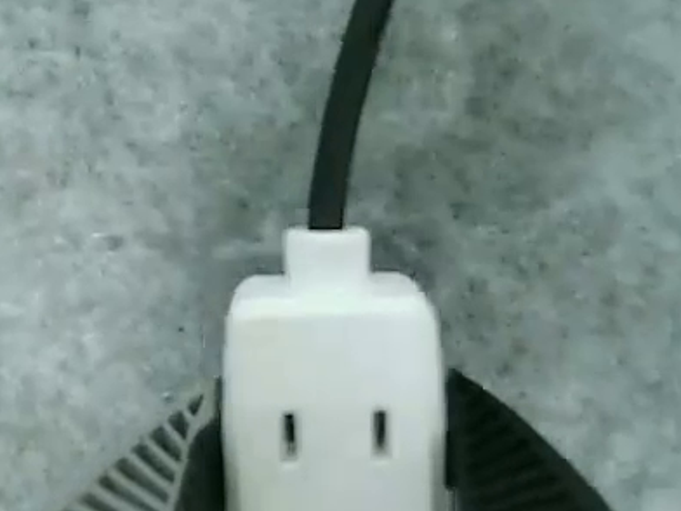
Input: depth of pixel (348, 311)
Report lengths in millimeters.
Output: approx. 109 millimeters
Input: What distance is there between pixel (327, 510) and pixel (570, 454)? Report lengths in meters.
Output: approx. 0.065 meters
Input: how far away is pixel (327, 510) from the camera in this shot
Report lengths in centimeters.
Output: approx. 10.9 centimeters
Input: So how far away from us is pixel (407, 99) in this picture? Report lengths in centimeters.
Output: approx. 13.6 centimeters
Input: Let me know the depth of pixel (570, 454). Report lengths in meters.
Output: approx. 0.154 meters
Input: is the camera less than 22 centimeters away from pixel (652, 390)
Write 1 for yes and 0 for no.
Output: 1
